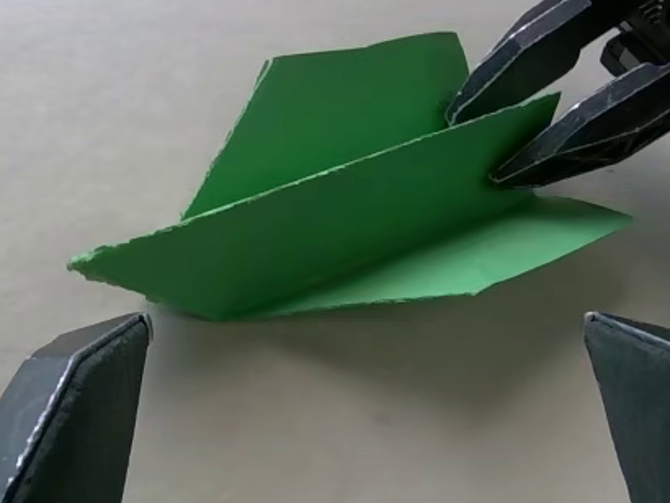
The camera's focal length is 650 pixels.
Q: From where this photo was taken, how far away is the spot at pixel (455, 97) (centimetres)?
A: ~20.8 centimetres
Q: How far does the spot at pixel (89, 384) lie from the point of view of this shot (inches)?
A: ~3.0 inches
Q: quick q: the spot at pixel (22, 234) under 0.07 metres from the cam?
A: No
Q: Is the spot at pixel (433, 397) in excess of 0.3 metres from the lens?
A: No
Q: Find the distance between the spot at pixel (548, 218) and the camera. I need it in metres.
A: ~0.197 metres
